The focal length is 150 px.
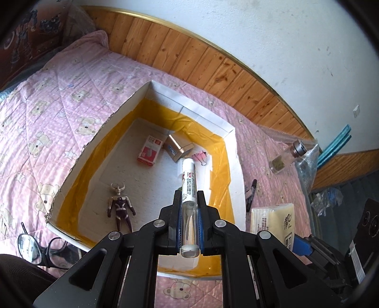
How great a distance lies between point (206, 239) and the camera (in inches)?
2.72

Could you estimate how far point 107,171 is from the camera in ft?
0.819

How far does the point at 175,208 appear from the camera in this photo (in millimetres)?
90

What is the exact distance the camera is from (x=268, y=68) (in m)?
0.521

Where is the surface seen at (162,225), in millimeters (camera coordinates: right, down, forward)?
(-14, 39, 77)

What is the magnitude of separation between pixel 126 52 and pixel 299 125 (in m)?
1.065

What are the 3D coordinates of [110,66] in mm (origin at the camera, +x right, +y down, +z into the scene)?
(-307, -362, 437)

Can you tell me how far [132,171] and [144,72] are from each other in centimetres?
45.3

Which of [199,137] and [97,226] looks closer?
[97,226]

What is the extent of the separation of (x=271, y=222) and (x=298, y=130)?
95.9cm

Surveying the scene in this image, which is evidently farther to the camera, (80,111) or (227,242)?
(80,111)

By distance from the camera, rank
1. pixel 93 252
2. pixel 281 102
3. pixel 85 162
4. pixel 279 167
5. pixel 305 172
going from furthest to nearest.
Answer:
pixel 305 172, pixel 281 102, pixel 279 167, pixel 85 162, pixel 93 252

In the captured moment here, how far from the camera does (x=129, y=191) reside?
0.822 feet

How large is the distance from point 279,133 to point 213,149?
66.3 cm

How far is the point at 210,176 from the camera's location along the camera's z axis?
34.6cm

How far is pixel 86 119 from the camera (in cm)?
27.7

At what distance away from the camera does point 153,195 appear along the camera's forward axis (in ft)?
0.890
